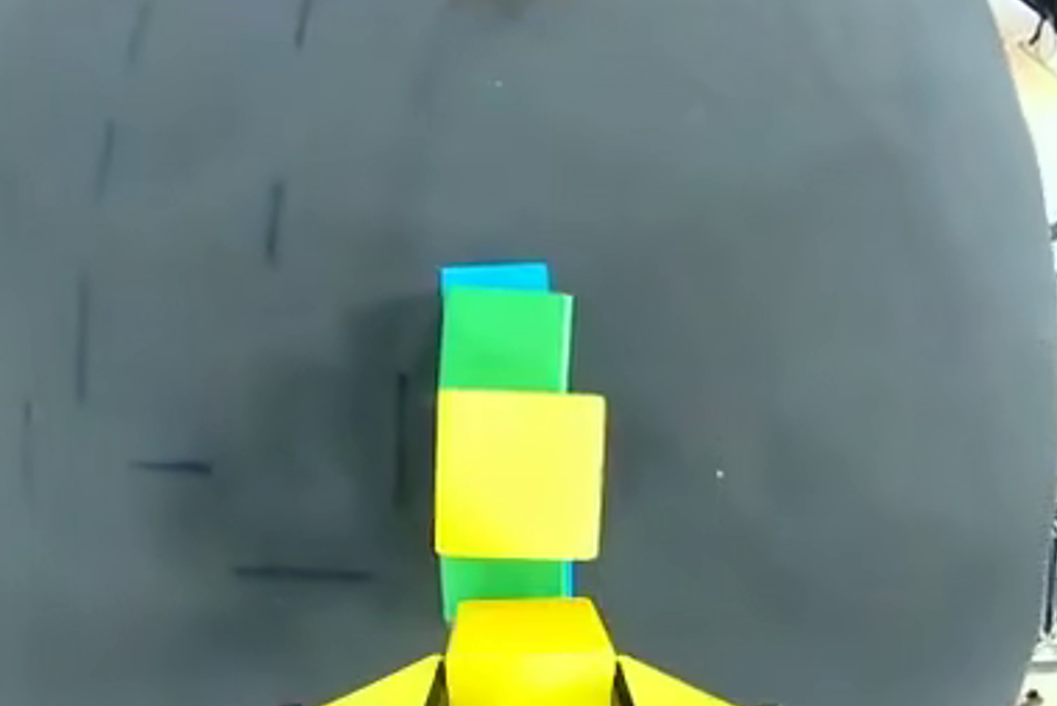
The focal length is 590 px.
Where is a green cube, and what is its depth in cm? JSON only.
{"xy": [506, 339], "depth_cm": 13.4}
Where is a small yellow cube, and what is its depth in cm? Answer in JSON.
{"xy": [531, 659], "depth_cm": 10.0}
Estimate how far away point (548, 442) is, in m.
0.106
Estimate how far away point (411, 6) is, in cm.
18.2
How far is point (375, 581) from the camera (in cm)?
19.2
